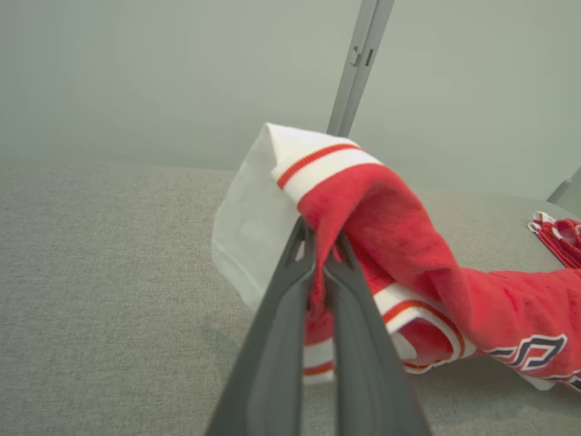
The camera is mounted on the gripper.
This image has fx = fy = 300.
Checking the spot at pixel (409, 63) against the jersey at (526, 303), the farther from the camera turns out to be the spot at pixel (409, 63).
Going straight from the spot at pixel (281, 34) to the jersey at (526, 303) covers 56.3 centimetres.
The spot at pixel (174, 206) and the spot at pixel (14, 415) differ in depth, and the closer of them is the spot at pixel (14, 415).
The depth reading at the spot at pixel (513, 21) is 59.1 centimetres.
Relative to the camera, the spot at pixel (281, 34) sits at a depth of 53.8 centimetres.
